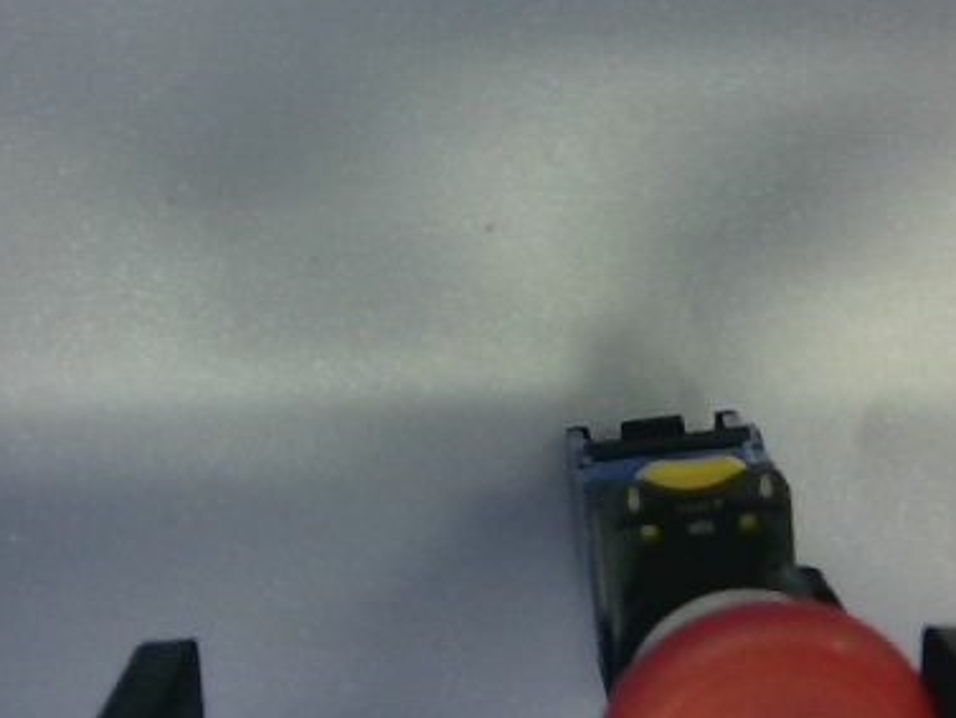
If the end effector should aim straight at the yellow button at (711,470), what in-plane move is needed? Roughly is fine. 26 mm to the right, 19 mm up
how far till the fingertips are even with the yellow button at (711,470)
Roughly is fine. 25 mm
